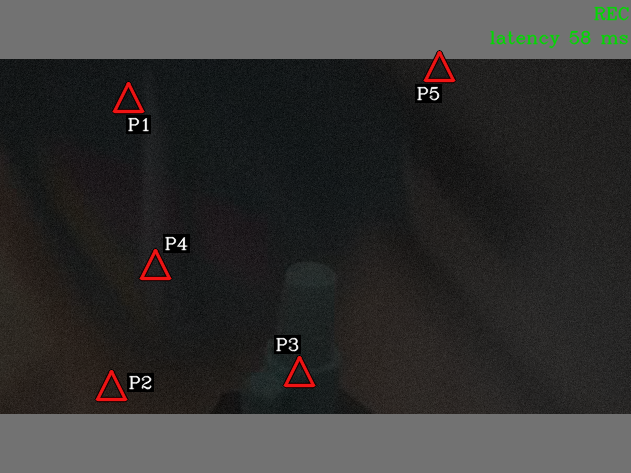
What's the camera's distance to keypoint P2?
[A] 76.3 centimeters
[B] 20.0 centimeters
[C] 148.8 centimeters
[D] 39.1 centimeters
[D]

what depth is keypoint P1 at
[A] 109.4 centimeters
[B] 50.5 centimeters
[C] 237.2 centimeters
[B]

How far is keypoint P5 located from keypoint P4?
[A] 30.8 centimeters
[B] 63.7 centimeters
[A]

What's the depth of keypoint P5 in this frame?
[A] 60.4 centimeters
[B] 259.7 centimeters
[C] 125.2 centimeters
[A]

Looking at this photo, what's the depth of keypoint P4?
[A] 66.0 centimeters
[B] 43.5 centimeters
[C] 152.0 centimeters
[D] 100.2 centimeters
[B]

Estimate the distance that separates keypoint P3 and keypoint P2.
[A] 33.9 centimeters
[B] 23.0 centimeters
[A]

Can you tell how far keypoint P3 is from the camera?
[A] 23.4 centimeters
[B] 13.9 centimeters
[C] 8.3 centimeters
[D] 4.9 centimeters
[C]

